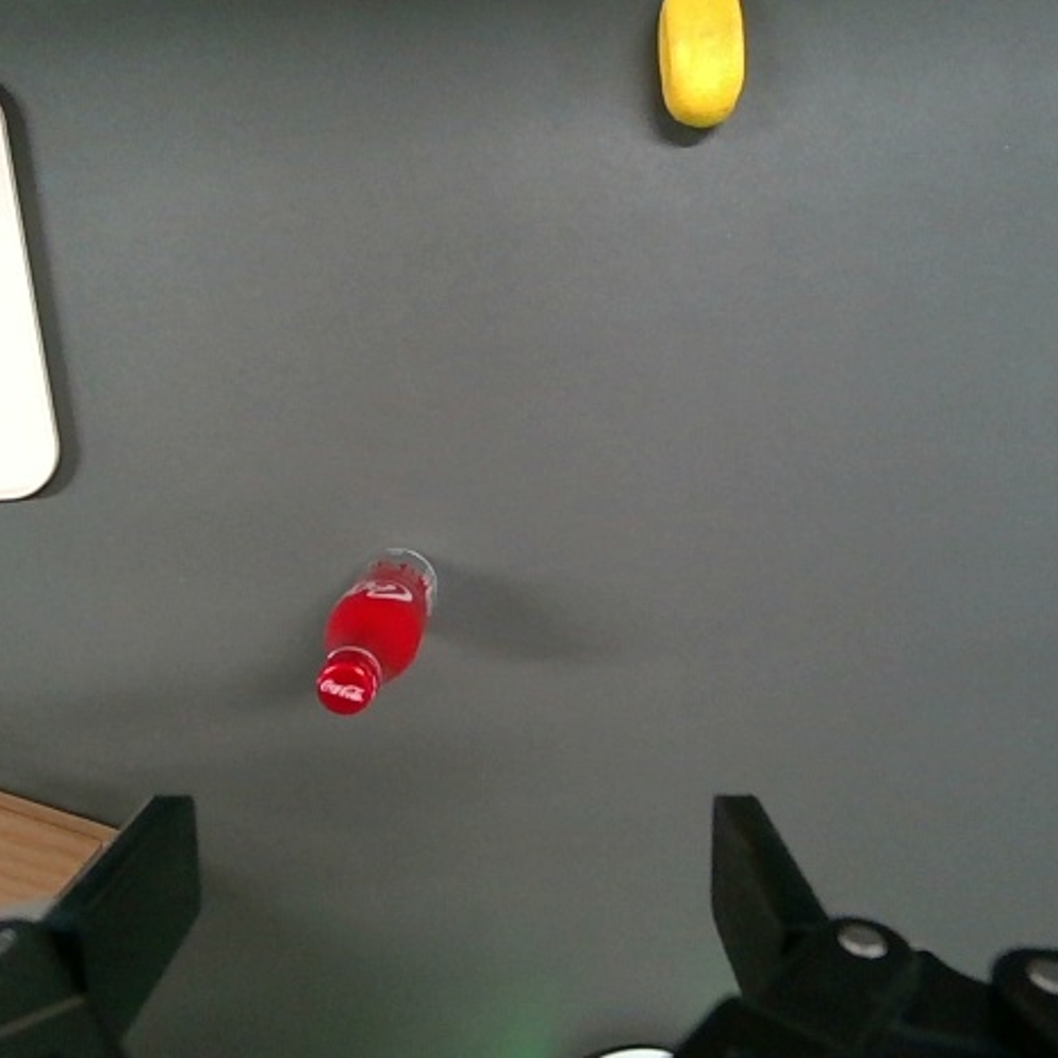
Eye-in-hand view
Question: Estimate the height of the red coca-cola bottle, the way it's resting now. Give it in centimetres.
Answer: 18

